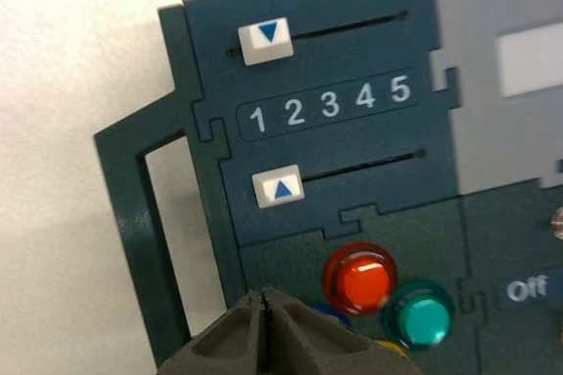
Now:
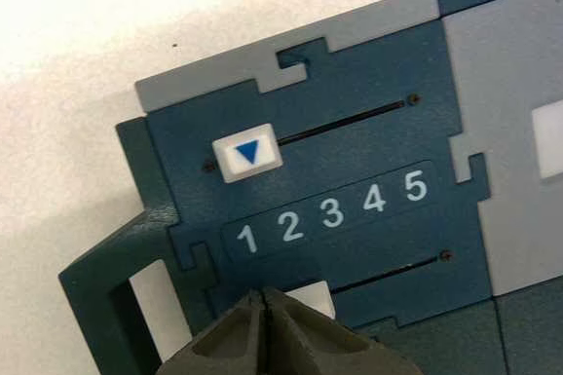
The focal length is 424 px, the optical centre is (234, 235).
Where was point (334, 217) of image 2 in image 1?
[331, 108]
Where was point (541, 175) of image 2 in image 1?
[502, 93]
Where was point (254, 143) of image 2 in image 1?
[274, 24]
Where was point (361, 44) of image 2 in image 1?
out of view
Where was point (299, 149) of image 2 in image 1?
[308, 45]
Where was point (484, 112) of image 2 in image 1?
[459, 33]
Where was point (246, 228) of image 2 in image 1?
[258, 110]
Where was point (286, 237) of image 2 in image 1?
[291, 121]
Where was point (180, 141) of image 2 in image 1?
[210, 28]
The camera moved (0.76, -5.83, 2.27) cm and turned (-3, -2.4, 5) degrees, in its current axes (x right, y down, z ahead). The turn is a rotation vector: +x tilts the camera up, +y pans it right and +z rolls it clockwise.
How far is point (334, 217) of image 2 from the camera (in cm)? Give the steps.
Match in image 1: (331, 108)
Lens distortion: small
Without the rotation = (331, 108) rotated by (3, 2.4, -5) degrees = (339, 73)
Disparity in y = 73 - 217 = -144 px
Pixels from centre = 73 - 235 = -162 px
Depth = (focal length * move down - pixels from centre * move ahead) / disparity = (424 * (-5.83) - (-162) * 2.27) / (-144) = (-2471.92 - (-367.74)) / (-144) = -2104.18 / (-144) = 14.6 cm
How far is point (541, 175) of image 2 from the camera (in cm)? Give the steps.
Match in image 1: (502, 93)
Lens distortion: small
Without the rotation = (502, 93) rotated by (3, 2.4, -5) degrees = (518, 39)
Disparity in y = 39 - 175 = -136 px
Pixels from centre = 39 - 235 = -196 px
Depth = (focal length * move down - pixels from centre * move ahead) / disparity = (424 * (-5.83) - (-196) * 2.27) / (-136) = (-2471.92 - (-444.92)) / (-136) = -2027 / (-136) = 14.9 cm
